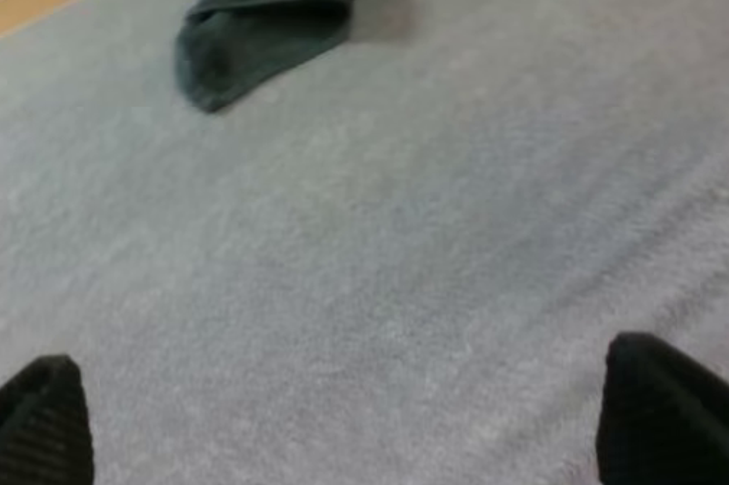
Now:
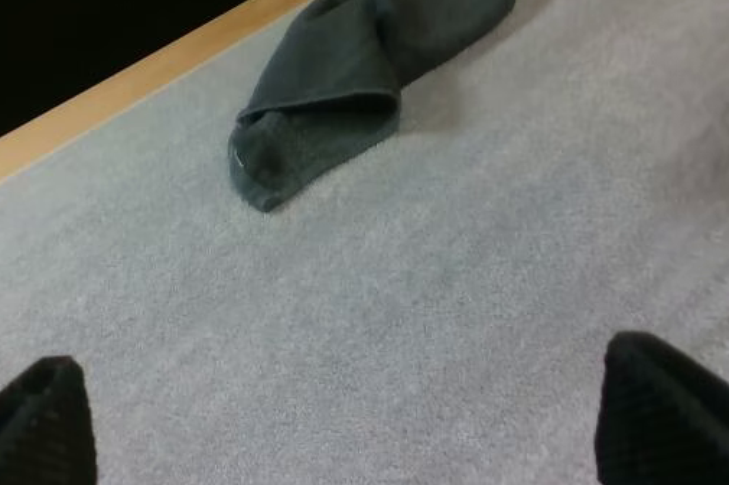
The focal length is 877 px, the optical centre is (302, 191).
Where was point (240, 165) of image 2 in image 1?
[186, 64]
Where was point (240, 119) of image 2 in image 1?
[188, 17]
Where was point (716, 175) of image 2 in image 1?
[657, 98]
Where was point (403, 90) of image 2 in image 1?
out of view
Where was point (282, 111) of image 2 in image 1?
[232, 12]
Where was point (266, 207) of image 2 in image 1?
[210, 108]
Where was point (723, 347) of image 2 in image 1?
[648, 258]
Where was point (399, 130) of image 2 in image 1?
[350, 38]
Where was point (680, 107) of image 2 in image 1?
[628, 30]
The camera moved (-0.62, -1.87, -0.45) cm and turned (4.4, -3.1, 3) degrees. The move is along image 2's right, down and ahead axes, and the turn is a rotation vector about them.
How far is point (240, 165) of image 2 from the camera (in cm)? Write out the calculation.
Same point in image 1: (186, 64)
Lens distortion: small
Corrected for the turn = (186, 64) rotated by (-4.4, 3.1, -3) degrees = (230, 138)
Disparity in y = 138 - 165 = -27 px
Pixels from centre = 138 - 191 = -53 px
Depth = (focal length * move down - pixels from centre * move ahead) / disparity = (877 * (-1.87) - (-53) * (-0.45)) / (-27) = (-1639.99 - 23.85) / (-27) = -1663.84 / (-27) = 61.6 cm
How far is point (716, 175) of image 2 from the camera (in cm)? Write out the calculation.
Same point in image 1: (657, 98)
Lens distortion: small
Corrected for the turn = (657, 98) rotated by (-4.4, 3.1, -3) degrees = (707, 144)
Disparity in y = 144 - 175 = -31 px
Pixels from centre = 144 - 191 = -47 px
Depth = (focal length * move down - pixels from centre * move ahead) / disparity = (877 * (-1.87) - (-47) * (-0.45)) / (-31) = (-1639.99 - 21.15) / (-31) = -1661.14 / (-31) = 53.6 cm
